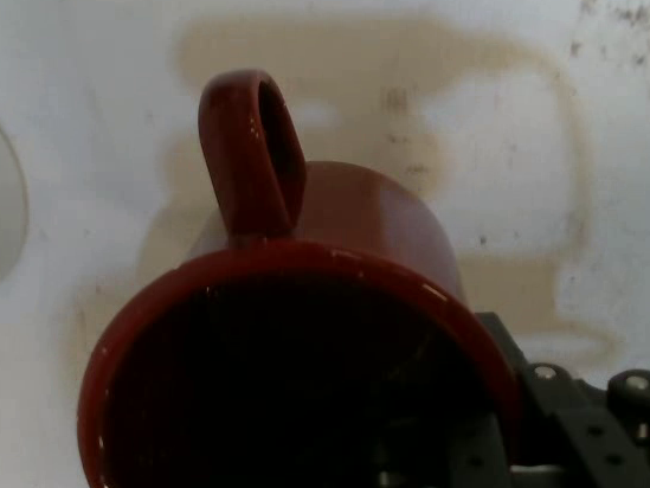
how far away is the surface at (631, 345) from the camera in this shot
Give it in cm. 27.5 cm
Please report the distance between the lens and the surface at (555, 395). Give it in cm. 12.9 cm
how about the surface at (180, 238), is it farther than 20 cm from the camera yes
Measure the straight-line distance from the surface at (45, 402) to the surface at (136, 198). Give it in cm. 10.0 cm
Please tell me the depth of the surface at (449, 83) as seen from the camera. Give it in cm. 24.9 cm
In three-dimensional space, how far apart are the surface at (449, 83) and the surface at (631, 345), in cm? 12.3 cm
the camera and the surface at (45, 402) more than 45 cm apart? no
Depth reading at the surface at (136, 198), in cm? 27.4 cm
